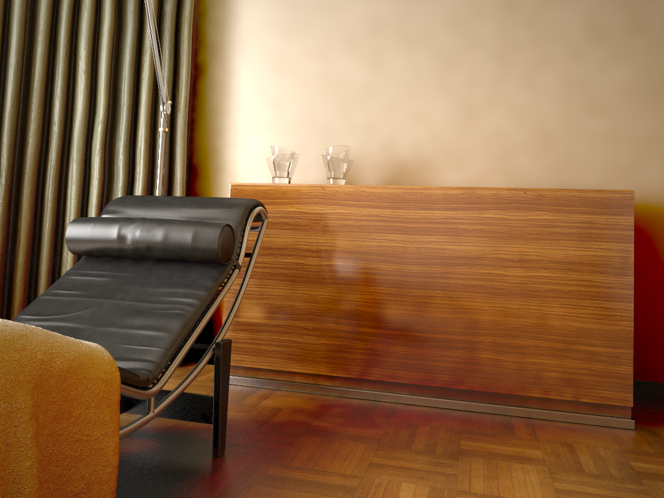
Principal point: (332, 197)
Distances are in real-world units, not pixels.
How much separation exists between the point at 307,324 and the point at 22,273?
4.30ft

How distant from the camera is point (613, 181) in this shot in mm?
2614

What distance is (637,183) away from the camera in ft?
8.50

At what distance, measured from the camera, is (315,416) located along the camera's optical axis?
2.14m

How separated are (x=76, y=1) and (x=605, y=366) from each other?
112 inches

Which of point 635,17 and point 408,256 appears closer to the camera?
point 408,256

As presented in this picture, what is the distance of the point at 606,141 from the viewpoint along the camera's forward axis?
264 centimetres

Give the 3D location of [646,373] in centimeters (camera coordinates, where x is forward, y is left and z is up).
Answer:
(252, -139, -77)

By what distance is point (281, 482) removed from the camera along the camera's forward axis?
5.11ft

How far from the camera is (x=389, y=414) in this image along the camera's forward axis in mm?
2198

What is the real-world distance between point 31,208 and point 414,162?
1.81 metres

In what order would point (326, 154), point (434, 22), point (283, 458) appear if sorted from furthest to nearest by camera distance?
point (434, 22) > point (326, 154) > point (283, 458)

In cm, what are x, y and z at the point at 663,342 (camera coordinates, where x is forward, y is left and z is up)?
(252, -146, -63)

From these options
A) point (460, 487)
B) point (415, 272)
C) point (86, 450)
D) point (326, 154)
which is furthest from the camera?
point (326, 154)

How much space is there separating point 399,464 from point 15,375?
1172mm

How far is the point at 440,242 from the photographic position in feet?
7.71

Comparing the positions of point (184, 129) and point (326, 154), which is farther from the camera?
point (184, 129)

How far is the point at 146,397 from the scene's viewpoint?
137 cm

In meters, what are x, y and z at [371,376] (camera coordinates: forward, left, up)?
(2.38, -0.17, -0.74)

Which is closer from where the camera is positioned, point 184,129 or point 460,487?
point 460,487

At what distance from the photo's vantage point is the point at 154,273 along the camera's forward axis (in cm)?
184

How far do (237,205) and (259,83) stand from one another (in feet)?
4.17

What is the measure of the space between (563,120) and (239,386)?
1.92 m
